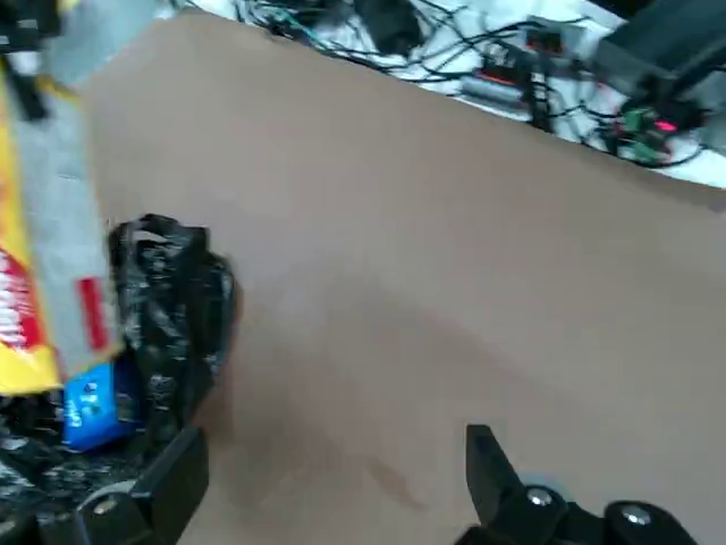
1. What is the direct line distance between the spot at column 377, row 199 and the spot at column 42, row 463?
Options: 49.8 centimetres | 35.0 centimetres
49.8 centimetres
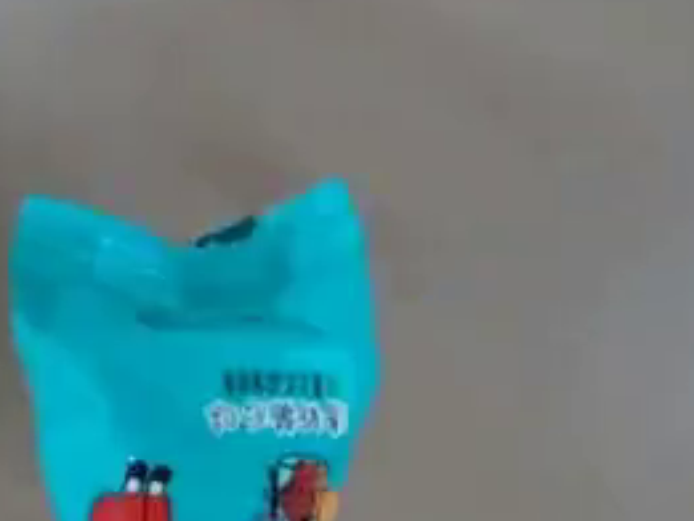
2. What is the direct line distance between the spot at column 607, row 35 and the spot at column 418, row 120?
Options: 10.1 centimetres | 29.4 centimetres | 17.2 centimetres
10.1 centimetres
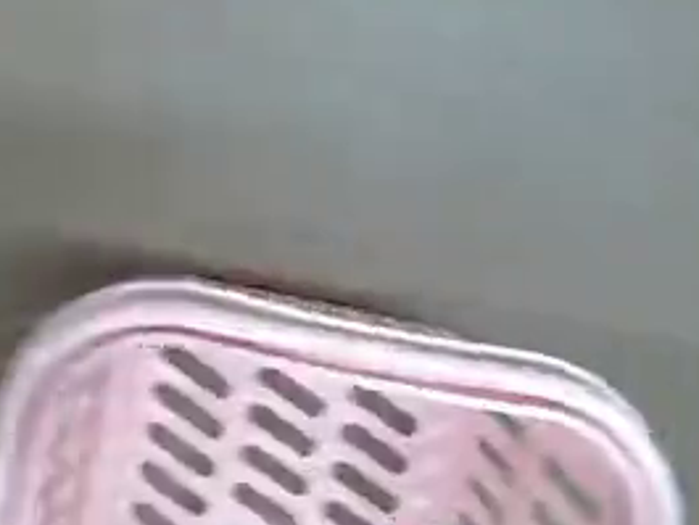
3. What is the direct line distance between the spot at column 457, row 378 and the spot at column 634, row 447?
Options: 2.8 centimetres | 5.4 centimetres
5.4 centimetres
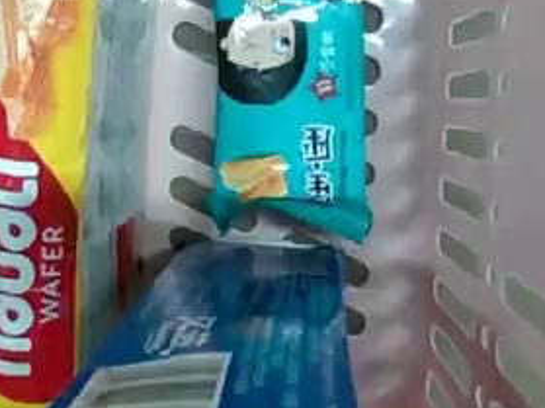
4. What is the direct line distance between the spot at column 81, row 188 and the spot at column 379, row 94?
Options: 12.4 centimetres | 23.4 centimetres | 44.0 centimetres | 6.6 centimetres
12.4 centimetres
